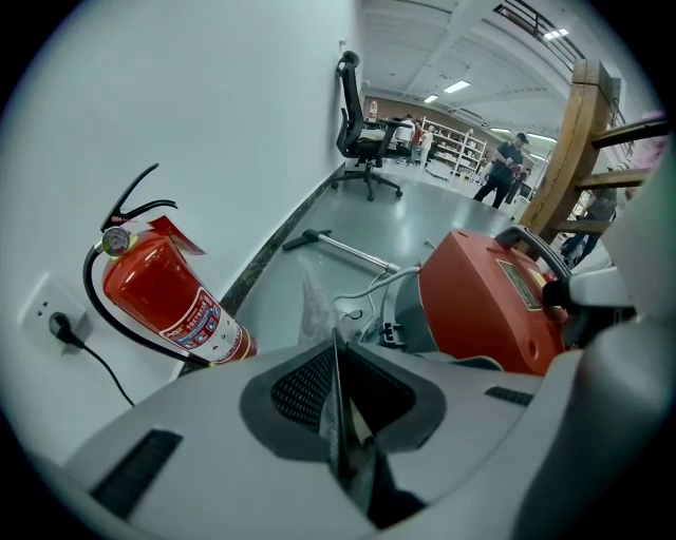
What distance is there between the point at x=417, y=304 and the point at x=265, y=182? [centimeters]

62.3 cm

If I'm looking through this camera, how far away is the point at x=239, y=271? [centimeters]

I'd estimate 49.6 cm.

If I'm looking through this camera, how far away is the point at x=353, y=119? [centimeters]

Roughly 96.8 cm from the viewpoint.

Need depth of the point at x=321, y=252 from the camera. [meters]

Looks like 0.740 m.

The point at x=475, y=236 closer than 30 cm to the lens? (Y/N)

Y

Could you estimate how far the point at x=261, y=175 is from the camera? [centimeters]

About 48.8 cm from the camera.

